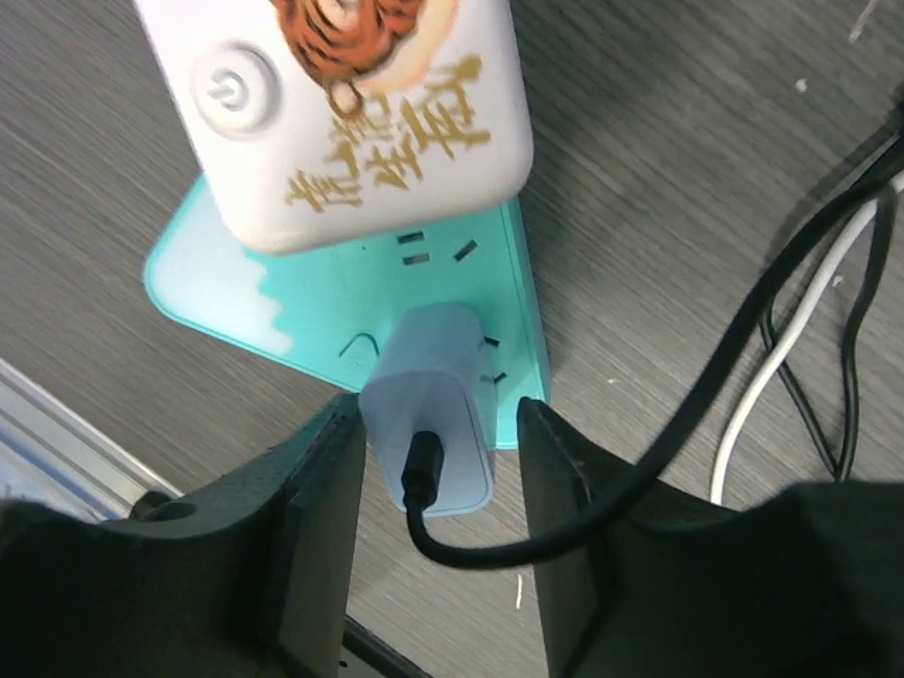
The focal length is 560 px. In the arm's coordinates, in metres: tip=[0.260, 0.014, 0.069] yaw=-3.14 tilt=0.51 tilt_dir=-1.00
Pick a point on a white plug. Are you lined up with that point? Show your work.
White plug: at (431, 382)
Where the gripper would land: (440, 409)
Gap right in the picture ≈ 0.004 m
Gap up in the picture ≈ 0.019 m
Picture right, in the arm's axes = (cos(yaw), sin(yaw)) = (cos(-3.14), sin(-3.14)) = (-1.000, -0.002)
Picture up, in the arm's axes = (-sin(yaw), cos(yaw)) = (0.002, -1.000)
Move = gap right × picture right + gap up × picture up = 0.004 × (-1.000, -0.002) + 0.019 × (0.002, -1.000) = (-0.004, -0.019) m
New position = tip + move = (0.260, 0.014) + (-0.004, -0.019) = (0.256, -0.005) m
Distance to move = √((-0.004)² + (-0.019)²) = 0.019 m
Lined up (within 0.02 m)? 0.019 < 0.02, so yes
